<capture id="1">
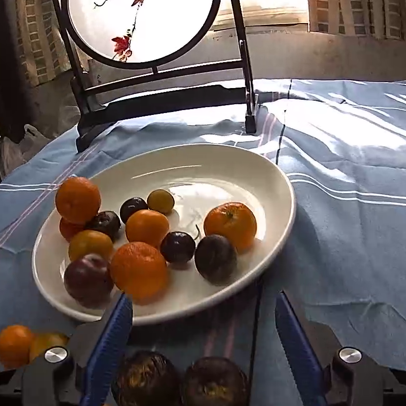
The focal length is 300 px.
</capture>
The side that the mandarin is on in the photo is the left.
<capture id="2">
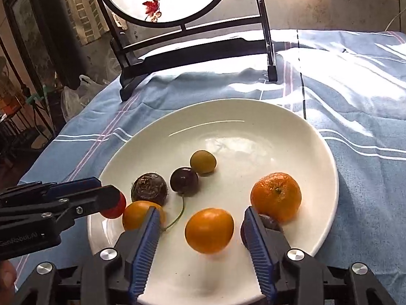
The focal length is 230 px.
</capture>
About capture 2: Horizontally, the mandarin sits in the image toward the right.
